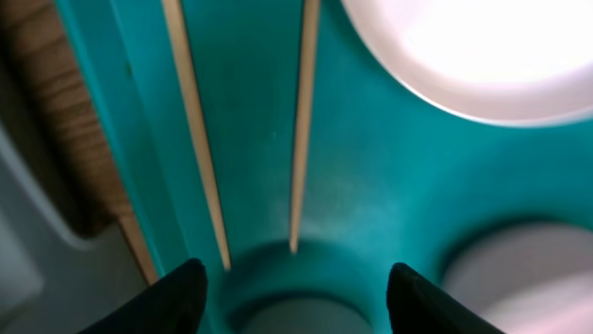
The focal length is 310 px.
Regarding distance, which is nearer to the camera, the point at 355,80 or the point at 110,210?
the point at 355,80

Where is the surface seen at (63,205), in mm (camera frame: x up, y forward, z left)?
(-20, 157, 120)

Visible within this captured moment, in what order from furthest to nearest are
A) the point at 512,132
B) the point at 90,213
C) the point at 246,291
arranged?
the point at 246,291 > the point at 90,213 > the point at 512,132

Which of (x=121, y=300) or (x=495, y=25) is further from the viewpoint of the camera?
(x=121, y=300)

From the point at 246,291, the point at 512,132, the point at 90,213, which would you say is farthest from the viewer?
the point at 246,291

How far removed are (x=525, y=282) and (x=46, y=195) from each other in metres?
0.24

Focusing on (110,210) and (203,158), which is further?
(110,210)

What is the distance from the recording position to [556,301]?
0.14 meters

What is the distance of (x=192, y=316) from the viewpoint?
0.09 m

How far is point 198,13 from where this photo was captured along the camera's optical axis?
13.7 centimetres

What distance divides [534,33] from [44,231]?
23.7 cm

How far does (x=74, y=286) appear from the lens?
0.505ft

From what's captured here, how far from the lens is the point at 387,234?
184 mm

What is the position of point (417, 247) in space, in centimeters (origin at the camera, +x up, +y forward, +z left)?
(-5.0, 18.8, -7.4)

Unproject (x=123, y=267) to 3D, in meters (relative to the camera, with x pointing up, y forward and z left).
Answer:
(-0.062, 0.188, 0.107)

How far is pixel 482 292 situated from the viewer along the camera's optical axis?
0.525 ft

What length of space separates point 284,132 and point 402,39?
0.07 meters

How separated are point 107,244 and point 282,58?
14.5 centimetres

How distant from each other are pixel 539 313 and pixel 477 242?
0.05 m

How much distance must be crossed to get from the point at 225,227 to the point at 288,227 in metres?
0.04

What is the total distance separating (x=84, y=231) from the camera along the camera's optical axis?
16.6 cm

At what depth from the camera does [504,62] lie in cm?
13.5

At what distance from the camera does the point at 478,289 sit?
16.3cm
